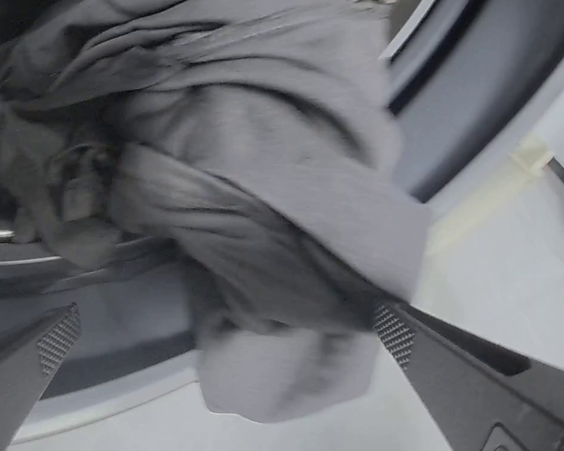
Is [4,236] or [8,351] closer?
[8,351]

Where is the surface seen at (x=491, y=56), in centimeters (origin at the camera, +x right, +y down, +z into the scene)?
(10.1, -7.0, 11.9)

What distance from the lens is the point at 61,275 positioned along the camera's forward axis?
4.59 inches

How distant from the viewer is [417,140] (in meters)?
0.15

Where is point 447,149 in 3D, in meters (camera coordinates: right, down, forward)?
(0.085, -0.034, 0.149)

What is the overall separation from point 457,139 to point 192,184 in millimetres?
129

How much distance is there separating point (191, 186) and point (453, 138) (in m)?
0.13

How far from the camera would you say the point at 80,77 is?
9.7 centimetres

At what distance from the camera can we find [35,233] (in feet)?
0.36

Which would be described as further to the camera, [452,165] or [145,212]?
[452,165]

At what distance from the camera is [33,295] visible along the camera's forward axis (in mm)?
108

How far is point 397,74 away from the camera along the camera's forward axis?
0.15 meters

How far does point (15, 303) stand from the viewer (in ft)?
0.33

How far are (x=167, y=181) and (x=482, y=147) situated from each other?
14.4 centimetres

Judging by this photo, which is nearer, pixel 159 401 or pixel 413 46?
pixel 413 46

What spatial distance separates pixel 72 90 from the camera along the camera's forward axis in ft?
0.32
